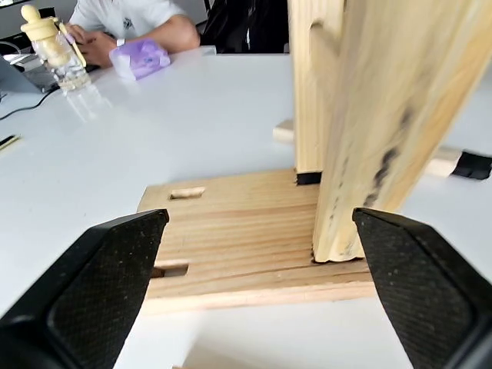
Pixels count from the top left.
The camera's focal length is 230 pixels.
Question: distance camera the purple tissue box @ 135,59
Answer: 58.7cm

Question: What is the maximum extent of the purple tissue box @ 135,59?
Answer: 13.2cm

